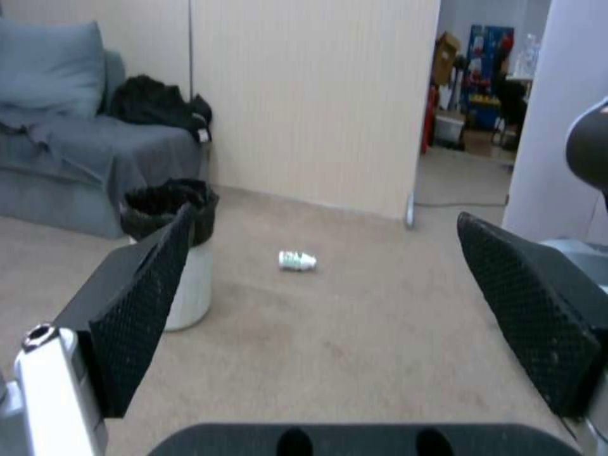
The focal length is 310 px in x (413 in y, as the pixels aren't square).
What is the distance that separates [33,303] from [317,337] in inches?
31.75

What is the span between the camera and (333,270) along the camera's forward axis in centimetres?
117.5

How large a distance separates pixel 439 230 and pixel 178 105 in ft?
4.934

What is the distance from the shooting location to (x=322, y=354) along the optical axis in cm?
80.4

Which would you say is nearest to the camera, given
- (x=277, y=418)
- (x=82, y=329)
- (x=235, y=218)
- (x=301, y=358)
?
(x=82, y=329)

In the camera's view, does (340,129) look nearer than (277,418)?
No

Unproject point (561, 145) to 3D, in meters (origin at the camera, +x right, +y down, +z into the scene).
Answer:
(1.174, -0.285, 1.402)

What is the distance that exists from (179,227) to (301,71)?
1.668m

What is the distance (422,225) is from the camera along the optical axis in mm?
1676

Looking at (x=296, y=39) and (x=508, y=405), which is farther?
(x=296, y=39)

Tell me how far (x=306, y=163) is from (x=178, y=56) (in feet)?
2.792

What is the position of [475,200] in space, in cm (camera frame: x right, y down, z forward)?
(121.5, -15.2, 219.8)

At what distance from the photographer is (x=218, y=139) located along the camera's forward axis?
1.817m

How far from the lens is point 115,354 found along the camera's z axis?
73 mm

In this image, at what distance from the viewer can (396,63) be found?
1.567 m

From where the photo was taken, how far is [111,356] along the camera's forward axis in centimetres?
7.1

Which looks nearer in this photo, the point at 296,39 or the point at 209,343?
the point at 209,343

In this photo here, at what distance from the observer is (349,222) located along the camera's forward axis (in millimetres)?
1612

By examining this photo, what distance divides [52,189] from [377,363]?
4.275ft

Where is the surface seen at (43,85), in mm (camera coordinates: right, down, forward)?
(-1311, -541, 1538)

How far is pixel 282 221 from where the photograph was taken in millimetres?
1525

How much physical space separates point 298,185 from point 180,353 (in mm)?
1150

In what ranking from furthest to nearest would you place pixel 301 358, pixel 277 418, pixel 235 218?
pixel 235 218 > pixel 301 358 > pixel 277 418
